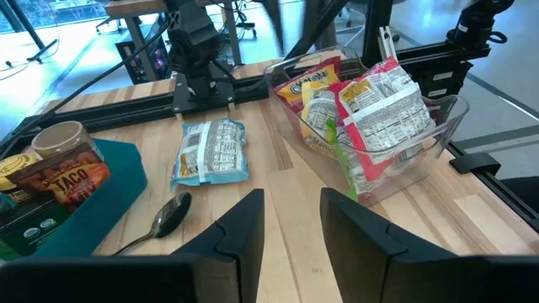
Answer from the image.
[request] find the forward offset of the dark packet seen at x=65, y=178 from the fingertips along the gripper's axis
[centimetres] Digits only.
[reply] 19.5
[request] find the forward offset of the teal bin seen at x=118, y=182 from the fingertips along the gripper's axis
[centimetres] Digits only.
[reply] 22.7
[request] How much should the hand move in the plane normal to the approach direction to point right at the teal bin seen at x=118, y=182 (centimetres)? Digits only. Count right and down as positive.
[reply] (-21.3, 10.2)
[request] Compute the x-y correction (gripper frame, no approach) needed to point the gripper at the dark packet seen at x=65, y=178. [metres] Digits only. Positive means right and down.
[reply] (-0.257, 0.082)
